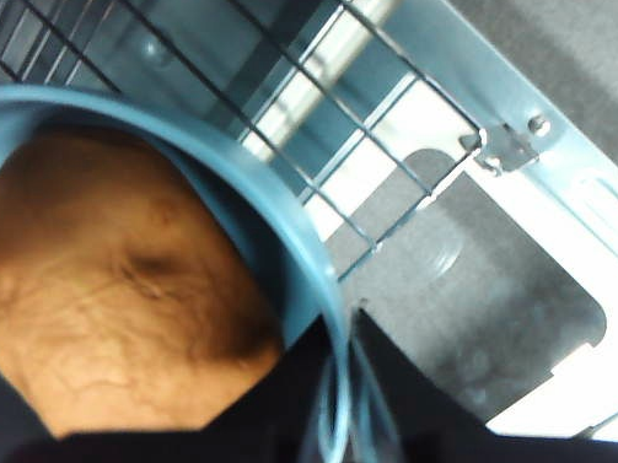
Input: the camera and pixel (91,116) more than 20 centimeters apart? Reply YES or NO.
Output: NO
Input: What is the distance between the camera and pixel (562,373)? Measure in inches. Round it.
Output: approx. 8 inches
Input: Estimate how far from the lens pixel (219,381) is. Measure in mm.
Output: approx. 119 millimeters
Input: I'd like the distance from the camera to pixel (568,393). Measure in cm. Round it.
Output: approx. 20 centimeters
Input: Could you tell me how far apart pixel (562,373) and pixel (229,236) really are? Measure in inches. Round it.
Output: approx. 6 inches
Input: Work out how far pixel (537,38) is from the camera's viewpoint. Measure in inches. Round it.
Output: approx. 8 inches
